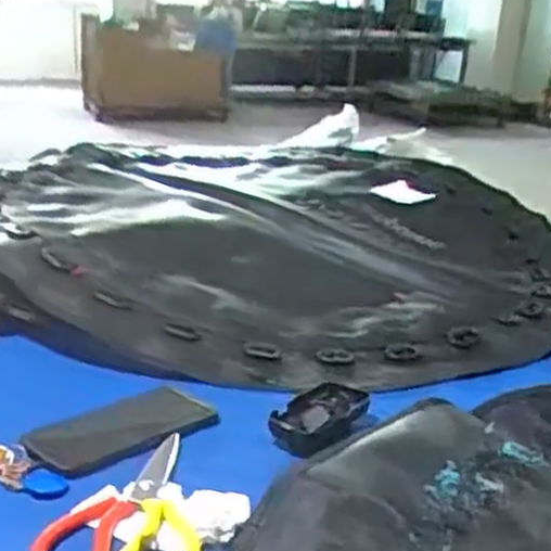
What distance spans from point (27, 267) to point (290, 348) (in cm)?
30.3

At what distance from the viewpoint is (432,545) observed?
1.861ft

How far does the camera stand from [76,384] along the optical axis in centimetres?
97.4

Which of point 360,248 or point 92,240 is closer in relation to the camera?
point 92,240

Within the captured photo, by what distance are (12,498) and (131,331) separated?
300 mm

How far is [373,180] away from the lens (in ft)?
5.07

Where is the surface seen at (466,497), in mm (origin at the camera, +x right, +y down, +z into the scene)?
(140, 162, 614)

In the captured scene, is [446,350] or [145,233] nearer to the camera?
[446,350]

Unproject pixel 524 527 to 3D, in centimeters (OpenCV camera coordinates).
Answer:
(17.1, 17.3, 57.6)

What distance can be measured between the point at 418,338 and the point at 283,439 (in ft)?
1.05

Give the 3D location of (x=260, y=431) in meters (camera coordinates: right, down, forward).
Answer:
(-0.013, 0.141, 0.761)

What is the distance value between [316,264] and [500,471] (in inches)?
20.77

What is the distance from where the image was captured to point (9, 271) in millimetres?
908

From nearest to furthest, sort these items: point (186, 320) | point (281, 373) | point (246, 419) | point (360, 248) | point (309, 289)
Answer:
point (246, 419), point (281, 373), point (186, 320), point (309, 289), point (360, 248)

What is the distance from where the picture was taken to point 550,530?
0.57 m

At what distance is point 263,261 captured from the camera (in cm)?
109.8

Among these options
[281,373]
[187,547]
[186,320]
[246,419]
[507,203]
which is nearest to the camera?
[187,547]

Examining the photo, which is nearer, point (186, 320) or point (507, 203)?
point (186, 320)

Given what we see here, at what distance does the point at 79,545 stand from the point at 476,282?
27.52 inches

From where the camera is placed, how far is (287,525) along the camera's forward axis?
596 mm

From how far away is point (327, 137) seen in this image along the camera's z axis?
5.727ft

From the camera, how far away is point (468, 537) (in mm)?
572

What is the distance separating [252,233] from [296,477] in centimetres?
59.0
